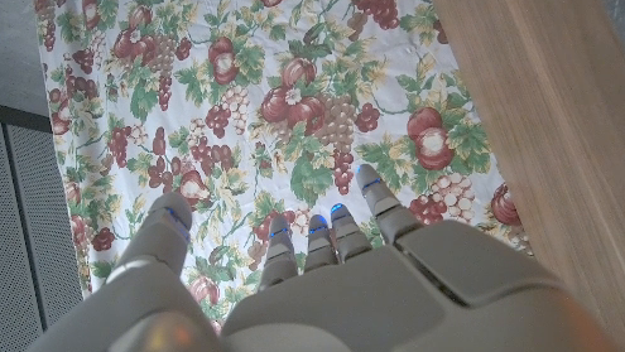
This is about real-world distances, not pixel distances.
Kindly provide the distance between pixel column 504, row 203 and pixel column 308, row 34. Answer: roughly 42.3 centimetres
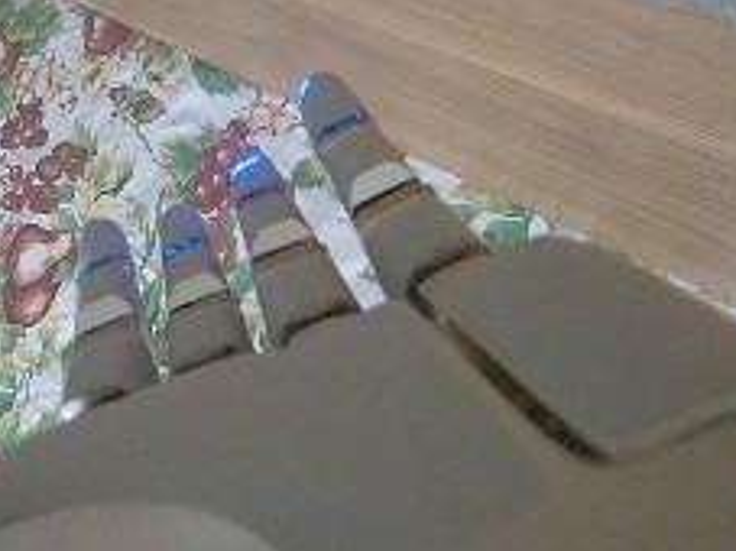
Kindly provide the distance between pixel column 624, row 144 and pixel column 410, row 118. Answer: roughly 14.6 centimetres
